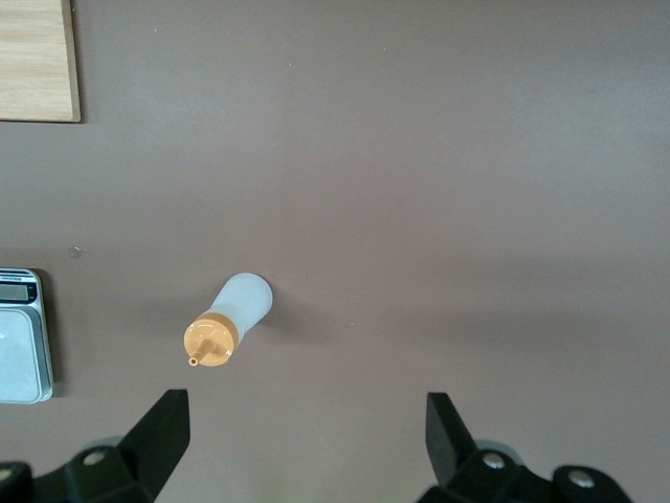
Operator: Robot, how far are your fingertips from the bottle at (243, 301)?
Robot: 0.34 meters
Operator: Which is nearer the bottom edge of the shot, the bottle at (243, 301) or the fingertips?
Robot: the fingertips
